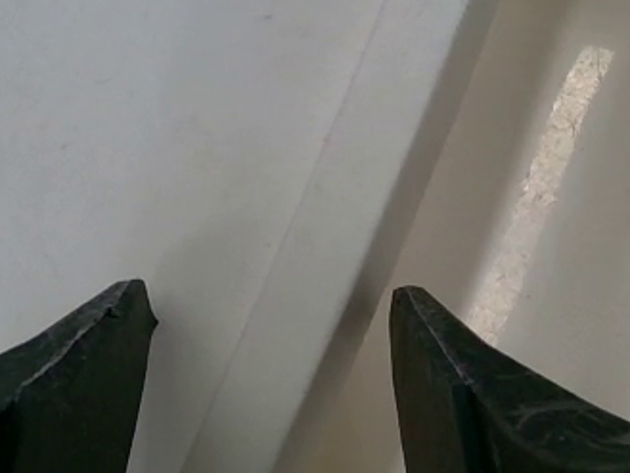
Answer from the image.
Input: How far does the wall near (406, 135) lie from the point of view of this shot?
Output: The camera is 139 mm from the wall near (406, 135).
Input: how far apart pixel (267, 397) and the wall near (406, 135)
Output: About 54 mm, straight-line.
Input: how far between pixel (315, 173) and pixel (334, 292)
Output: About 23 mm, straight-line.
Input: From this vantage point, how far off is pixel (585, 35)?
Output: About 221 mm from the camera.
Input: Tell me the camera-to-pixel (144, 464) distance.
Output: I'd estimate 148 mm.
